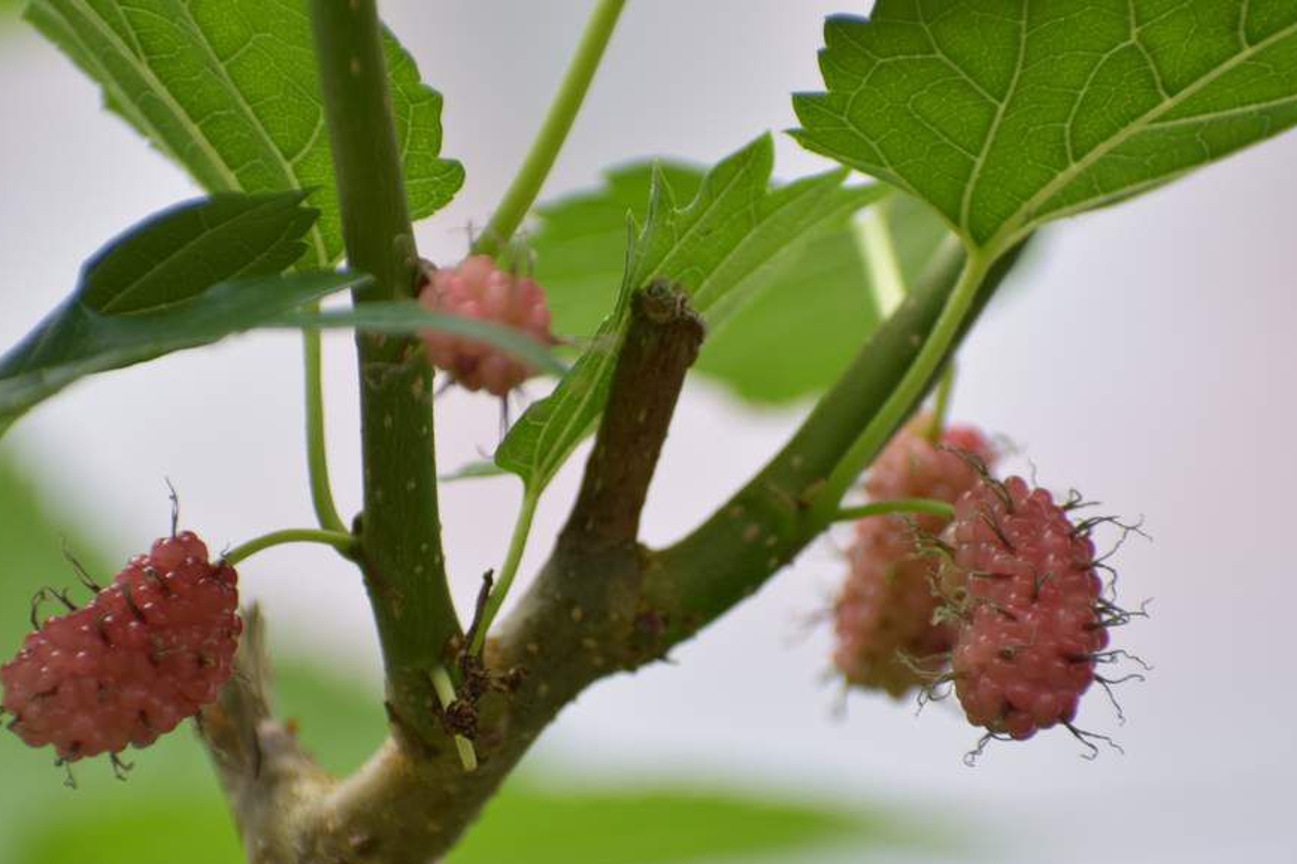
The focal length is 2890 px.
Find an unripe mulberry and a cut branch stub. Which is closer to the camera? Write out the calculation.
Unripe mulberry: pixel (902, 563), depth ≈ 24.3 cm
Cut branch stub: pixel (633, 420), depth ≈ 20.7 cm
Compare the depths: 20.7 < 24.3
Closer: cut branch stub
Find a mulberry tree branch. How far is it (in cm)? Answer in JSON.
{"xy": [818, 457], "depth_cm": 22.2}
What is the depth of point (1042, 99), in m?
0.210
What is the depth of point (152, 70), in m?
0.213
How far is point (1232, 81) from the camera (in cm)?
20.9
